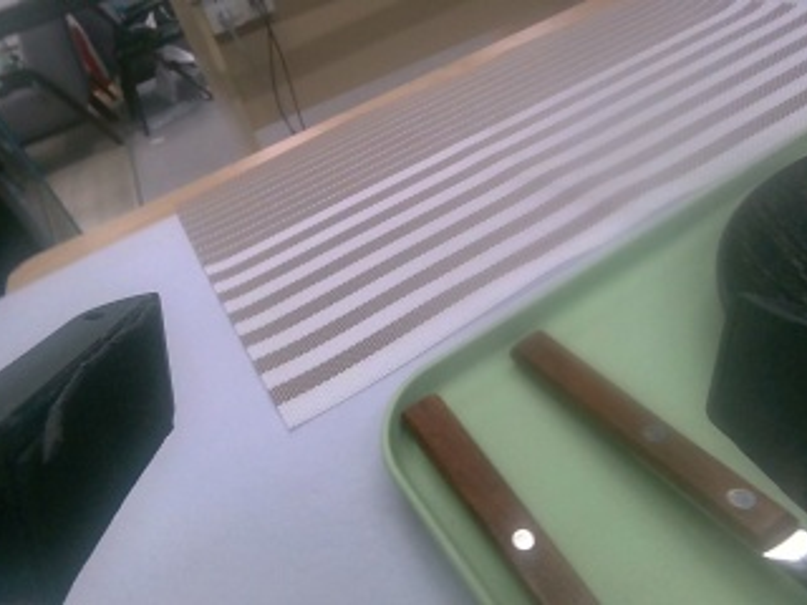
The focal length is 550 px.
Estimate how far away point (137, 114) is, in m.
3.154
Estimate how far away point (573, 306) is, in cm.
22.2
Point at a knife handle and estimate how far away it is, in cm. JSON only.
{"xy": [740, 505], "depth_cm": 13.6}
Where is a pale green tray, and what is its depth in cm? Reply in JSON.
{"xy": [634, 313], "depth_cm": 21.1}
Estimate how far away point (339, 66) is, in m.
1.512
